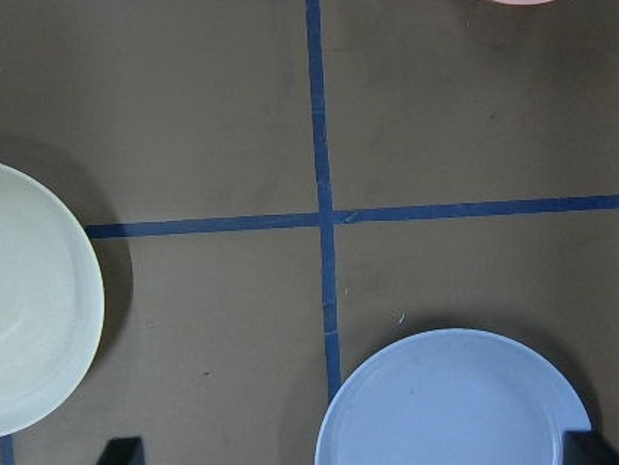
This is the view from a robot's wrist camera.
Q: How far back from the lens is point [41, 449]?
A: 20.2 inches.
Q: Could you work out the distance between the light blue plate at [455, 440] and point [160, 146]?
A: 12.0 inches.
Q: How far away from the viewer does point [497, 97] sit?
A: 19.3 inches.
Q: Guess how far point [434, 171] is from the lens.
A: 19.5 inches.
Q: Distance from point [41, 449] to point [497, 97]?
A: 16.7 inches.
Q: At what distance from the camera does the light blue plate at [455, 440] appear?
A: 20.2 inches.
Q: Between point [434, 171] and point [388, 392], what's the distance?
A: 6.5 inches.
